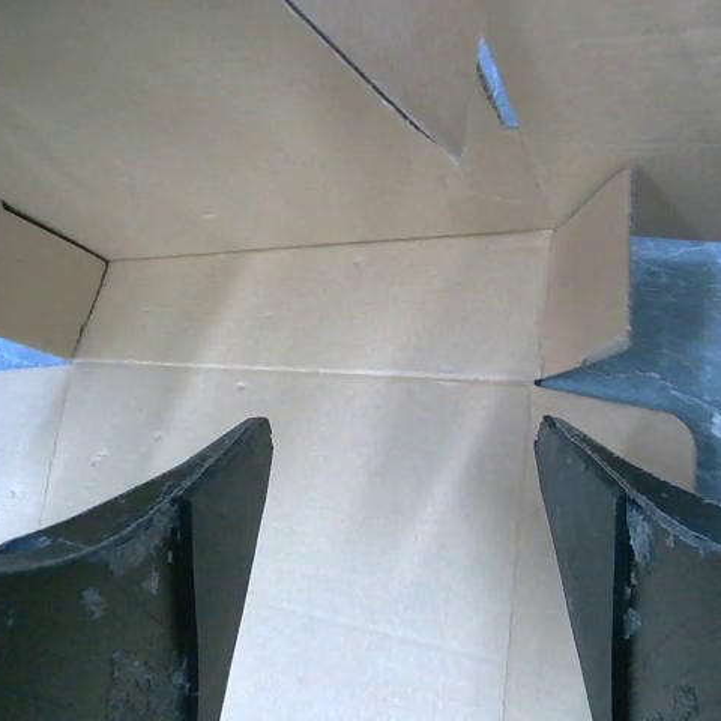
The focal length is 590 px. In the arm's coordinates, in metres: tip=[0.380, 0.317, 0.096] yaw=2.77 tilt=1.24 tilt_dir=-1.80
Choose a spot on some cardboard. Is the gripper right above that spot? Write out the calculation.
Cardboard: pixel (24, 286)
Where the gripper would land: (486, 473)
Gap right in the picture ≈ -0.218 m
Gap up in the picture ≈ 0.100 m
Picture right, in the arm's axes = (cos(yaw), sin(yaw)) = (cos(2.77), sin(2.77)) = (-0.932, 0.363)
Picture up, in the arm's axes = (-sin(yaw), cos(yaw)) = (-0.363, -0.932)
Move = gap right × picture right + gap up × picture up = -0.218 × (-0.932, 0.363) + 0.100 × (-0.363, -0.932) = (0.167, -0.172) m
Goal = tip + move = (0.380, 0.317) + (0.167, -0.172) = (0.547, 0.145) m
Length of the move = √(0.167² + (-0.172)²) = 0.240 m
Lined up (within 0.02 m)? 0.240 ≥ 0.02, so no
